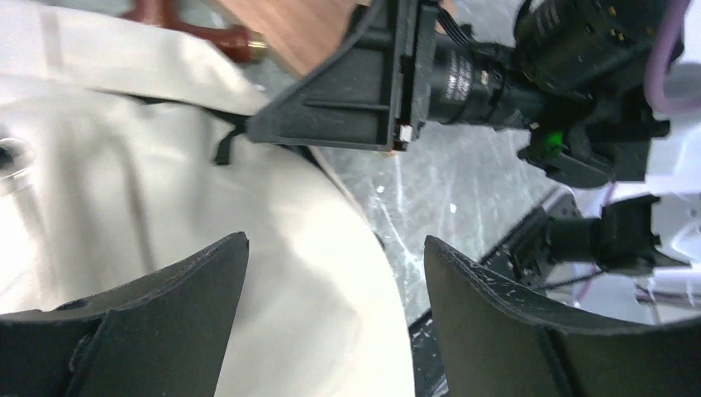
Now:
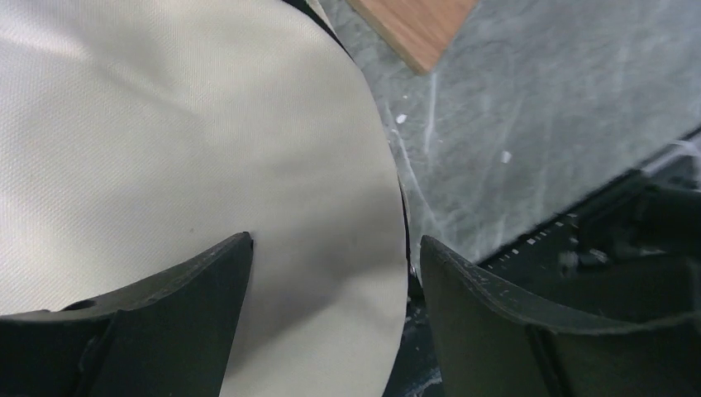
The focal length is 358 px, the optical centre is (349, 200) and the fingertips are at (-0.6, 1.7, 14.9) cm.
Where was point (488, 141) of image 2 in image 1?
[439, 199]
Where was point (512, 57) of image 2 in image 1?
[443, 139]
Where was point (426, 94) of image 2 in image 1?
[393, 170]
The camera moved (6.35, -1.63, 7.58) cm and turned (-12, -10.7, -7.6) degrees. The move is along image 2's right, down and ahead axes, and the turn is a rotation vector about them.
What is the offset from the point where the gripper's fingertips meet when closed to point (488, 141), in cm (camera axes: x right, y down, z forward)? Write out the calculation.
Same point in image 1: (439, 199)
Lens distortion: small
Corrected for the turn = (439, 199) rotated by (12, 10.7, 7.6) degrees = (522, 138)
Parallax in x = 522 − 488 = 34 px
Pixels from centre = 522 − 349 = 173 px
Depth = (focal length × move right − pixels from centre × move ahead) / parallax = (358 × 6.35 − 173 × 7.58) / 34 = (2273.3 − 1311.34) / 34 = 961.96 / 34 = 28.3 cm
Right of the camera = (x − centre x) × depth / focal length = (488 − 349) × 28.3 / 358 = 11.0 cm
Down from the camera = (y − centre y) × depth / focal length = (141 − 200) × 28.3 / 358 = -4.7 cm
Offset = (right, down, depth) − fingertips = (11.0, -4.7, 28.3) − (-0.6, 1.7, 14.9) = (11.6, -6.4, 13.4) cm
Would the fingertips close on that exact spot? no
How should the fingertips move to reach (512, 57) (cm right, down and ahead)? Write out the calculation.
Same point in image 1: (443, 139)
Lens distortion: small
Corrected for the turn = (443, 139) rotated by (12, 10.7, 7.6) degrees = (541, 70)
Parallax in x = 541 − 512 = 29 px
Pixels from centre = 541 − 349 = 192 px
Depth = (focal length × move right − pixels from centre × move ahead) / parallax = (358 × 6.35 − 192 × 7.58) / 29 = (2273.3 − 1455.36) / 29 = 817.94 / 29 = 28.2 cm
Right of the camera ≈ 13.0 cm
Down from the camera ≈ -11.4 cm
Offset = (right, down, depth) − fingertips = (13.0, -11.4, 28.2) − (-0.6, 1.7, 14.9) = (13.6, -13.1, 13.3) cm
Would the fingertips close on that exact spot? no
